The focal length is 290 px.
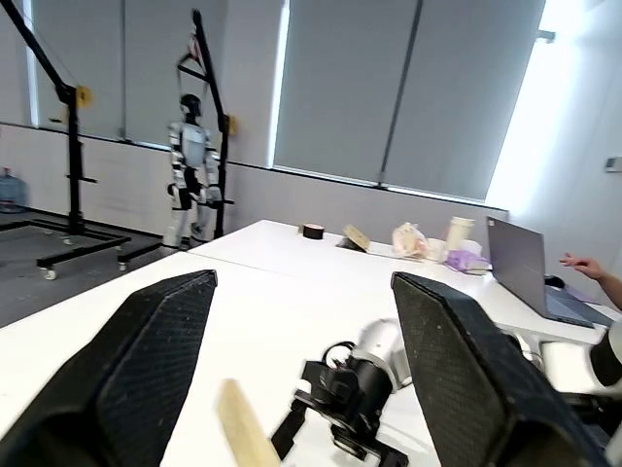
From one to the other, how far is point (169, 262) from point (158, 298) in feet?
2.401

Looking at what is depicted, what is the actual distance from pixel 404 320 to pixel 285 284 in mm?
651

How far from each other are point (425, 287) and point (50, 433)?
80 mm

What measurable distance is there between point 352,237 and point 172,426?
1148 millimetres

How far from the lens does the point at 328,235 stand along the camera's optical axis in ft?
4.288

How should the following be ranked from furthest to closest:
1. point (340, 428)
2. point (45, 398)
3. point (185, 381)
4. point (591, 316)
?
point (591, 316), point (340, 428), point (185, 381), point (45, 398)

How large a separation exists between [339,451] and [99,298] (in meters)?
0.492

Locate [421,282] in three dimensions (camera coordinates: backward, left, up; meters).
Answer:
(-0.082, -0.031, -0.008)

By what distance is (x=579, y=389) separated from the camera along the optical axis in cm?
27.0

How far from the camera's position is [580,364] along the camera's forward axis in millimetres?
284

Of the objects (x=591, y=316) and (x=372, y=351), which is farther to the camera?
(x=591, y=316)

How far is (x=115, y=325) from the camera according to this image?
0.061 meters

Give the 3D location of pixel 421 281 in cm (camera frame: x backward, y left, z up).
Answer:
(-8.3, -3.1, -0.8)

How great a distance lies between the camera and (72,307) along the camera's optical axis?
0.507 m

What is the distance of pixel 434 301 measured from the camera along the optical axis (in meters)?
0.071

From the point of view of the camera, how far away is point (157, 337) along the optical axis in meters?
0.065

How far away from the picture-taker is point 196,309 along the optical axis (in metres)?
0.085

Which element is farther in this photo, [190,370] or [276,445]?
[276,445]

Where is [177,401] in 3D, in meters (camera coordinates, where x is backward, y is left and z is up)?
(-0.073, 0.033, -0.036)

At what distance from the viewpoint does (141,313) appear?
0.210ft

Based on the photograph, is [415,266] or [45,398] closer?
[45,398]

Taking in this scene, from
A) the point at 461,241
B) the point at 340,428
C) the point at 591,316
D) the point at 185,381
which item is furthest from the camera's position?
the point at 461,241
